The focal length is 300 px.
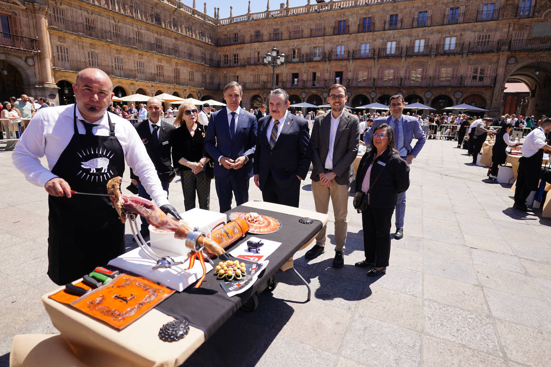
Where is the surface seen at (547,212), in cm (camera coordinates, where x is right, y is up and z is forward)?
(505, -53, 550)

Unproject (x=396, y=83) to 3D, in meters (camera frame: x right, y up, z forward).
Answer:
(11.78, 9.71, 28.77)

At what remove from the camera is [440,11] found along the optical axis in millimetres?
26531

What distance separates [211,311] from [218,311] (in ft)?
0.11

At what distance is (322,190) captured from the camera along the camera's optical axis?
3.68 meters

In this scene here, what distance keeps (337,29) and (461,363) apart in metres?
33.8

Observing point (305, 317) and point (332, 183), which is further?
point (332, 183)

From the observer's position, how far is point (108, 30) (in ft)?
81.4

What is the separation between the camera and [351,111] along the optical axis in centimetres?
2967

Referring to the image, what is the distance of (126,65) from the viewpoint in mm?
26547

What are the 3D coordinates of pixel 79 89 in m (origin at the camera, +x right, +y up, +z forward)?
(-1.24, 0.59, 1.87)

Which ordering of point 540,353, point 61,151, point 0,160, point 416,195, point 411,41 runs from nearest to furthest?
point 61,151 → point 540,353 → point 416,195 → point 0,160 → point 411,41

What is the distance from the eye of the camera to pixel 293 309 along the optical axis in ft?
8.84

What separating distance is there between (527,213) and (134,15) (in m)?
31.7

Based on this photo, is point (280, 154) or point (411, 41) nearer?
point (280, 154)

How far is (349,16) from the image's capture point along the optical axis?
2991 centimetres

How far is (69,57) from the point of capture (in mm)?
22203

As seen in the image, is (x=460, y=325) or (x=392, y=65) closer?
(x=460, y=325)

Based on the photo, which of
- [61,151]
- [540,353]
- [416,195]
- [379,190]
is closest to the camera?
[61,151]

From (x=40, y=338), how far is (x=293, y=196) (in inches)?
103

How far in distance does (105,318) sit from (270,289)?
5.81 ft

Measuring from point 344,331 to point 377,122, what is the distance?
11.5ft

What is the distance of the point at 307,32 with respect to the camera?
32.0 metres
